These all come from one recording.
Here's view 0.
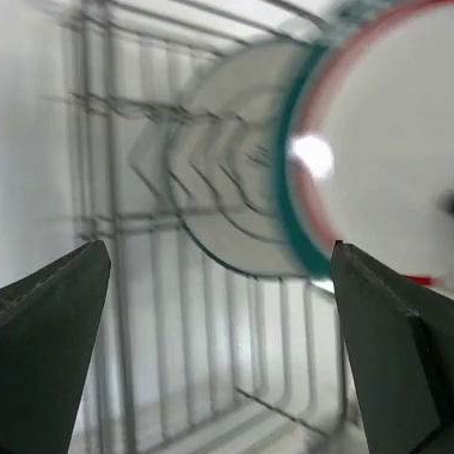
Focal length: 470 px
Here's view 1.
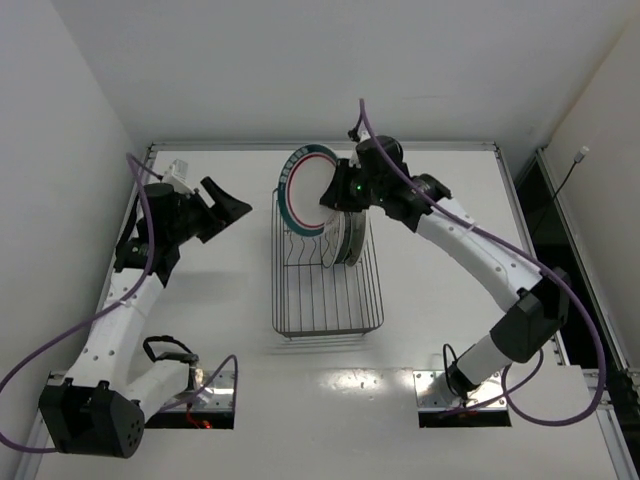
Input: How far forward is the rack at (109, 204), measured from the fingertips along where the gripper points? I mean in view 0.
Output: 16.6cm
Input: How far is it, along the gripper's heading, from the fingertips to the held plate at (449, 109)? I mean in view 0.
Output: 11.7cm
